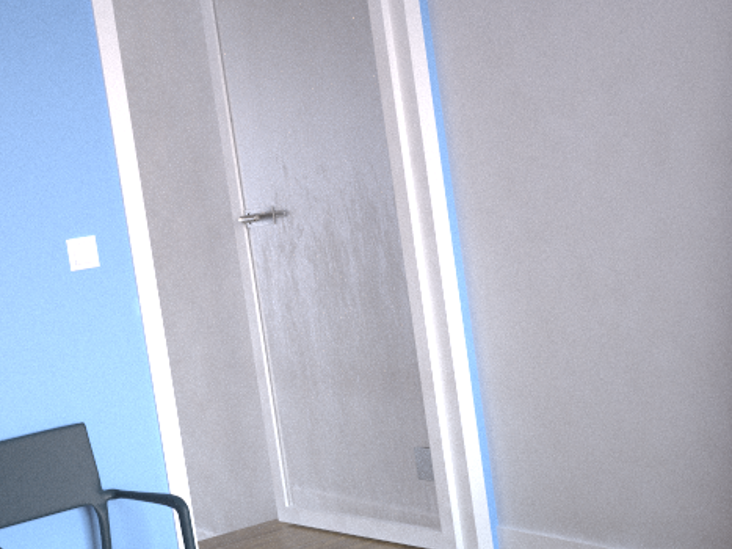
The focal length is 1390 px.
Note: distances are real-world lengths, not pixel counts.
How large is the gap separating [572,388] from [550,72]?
0.85 meters

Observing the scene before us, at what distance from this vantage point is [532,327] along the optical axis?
3.97 meters

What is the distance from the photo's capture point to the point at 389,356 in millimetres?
4332

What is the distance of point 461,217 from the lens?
4.14 metres

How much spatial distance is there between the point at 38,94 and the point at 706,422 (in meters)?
1.84

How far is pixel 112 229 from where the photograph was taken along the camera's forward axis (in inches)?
138

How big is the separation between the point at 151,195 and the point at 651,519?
2.78m

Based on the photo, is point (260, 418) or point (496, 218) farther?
point (260, 418)

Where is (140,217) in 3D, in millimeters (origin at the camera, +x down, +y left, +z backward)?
(-148, 581, -3552)

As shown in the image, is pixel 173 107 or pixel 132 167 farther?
pixel 173 107

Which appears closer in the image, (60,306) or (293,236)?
(60,306)

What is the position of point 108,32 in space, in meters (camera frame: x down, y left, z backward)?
(-0.62, 0.65, -3.52)

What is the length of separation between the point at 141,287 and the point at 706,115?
4.70 feet

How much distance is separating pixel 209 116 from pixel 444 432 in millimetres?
1711

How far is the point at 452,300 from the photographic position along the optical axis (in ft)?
13.6

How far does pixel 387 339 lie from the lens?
4327 millimetres

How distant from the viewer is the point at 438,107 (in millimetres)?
4135

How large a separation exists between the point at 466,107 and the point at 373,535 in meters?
1.43

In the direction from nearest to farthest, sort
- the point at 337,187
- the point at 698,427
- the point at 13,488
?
the point at 13,488
the point at 698,427
the point at 337,187

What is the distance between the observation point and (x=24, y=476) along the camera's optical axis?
3287 millimetres

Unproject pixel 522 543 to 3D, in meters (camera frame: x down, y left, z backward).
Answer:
(0.79, -0.46, -4.13)

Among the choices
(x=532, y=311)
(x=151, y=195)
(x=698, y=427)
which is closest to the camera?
(x=698, y=427)

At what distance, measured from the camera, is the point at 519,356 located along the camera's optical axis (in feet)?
13.2
